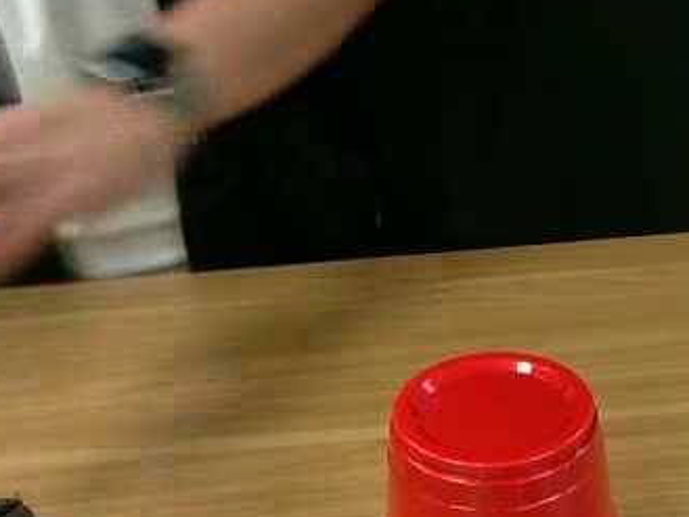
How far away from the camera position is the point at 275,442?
1.448 ft

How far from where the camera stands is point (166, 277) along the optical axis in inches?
26.39

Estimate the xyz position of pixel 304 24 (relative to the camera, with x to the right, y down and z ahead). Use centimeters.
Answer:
(-2.3, -13.9, 48.3)

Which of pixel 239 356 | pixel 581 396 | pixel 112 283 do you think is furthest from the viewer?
pixel 112 283

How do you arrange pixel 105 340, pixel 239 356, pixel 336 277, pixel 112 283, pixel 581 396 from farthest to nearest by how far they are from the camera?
1. pixel 112 283
2. pixel 336 277
3. pixel 105 340
4. pixel 239 356
5. pixel 581 396

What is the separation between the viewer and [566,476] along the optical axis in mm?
209

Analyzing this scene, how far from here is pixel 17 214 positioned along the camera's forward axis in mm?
393

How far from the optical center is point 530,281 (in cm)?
57.2

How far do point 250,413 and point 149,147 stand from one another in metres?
0.16

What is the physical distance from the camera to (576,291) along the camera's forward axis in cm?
54.8

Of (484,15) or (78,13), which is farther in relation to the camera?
(484,15)

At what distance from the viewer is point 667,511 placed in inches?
13.64

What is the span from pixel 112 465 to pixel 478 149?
1.791ft

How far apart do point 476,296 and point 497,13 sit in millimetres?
378

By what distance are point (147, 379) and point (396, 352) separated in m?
0.16

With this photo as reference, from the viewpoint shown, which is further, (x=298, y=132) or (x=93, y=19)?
(x=298, y=132)

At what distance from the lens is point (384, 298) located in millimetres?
579

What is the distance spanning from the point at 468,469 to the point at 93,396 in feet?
1.17

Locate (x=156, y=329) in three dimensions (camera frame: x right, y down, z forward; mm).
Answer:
(-130, 49, 584)

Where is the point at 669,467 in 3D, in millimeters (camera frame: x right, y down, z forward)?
(154, 99, 372)

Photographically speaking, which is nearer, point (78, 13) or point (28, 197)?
point (28, 197)

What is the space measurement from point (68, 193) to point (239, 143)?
268mm

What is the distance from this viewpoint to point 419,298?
57.1 centimetres
